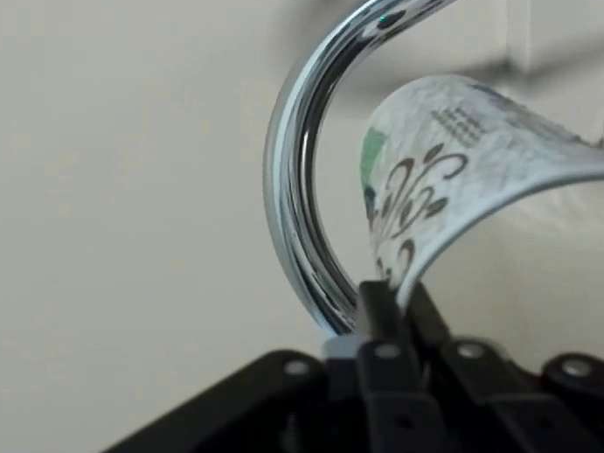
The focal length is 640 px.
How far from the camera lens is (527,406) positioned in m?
0.101

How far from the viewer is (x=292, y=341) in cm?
61.5

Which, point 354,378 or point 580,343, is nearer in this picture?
point 354,378

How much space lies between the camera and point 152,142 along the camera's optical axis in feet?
1.400

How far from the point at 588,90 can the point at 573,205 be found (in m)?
0.505

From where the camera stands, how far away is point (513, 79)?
606mm

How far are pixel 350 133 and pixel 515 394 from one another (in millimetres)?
460

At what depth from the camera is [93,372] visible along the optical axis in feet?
1.699

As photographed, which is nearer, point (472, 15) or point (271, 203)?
point (271, 203)

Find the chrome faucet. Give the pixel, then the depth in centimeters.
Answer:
(291,166), 31.3 centimeters

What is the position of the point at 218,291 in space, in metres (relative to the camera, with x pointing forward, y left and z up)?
(0.535, 0.070, -0.055)

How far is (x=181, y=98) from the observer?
0.421 meters

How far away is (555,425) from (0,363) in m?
0.461

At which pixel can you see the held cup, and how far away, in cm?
(461, 166), 16.0 cm

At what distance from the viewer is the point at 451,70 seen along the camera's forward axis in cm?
56.5

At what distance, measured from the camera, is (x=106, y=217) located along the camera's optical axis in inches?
17.34

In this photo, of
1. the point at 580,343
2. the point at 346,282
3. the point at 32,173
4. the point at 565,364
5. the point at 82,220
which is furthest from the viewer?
the point at 82,220

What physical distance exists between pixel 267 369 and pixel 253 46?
0.342 m

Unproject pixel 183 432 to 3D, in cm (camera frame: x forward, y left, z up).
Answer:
(9.8, 1.9, -3.2)
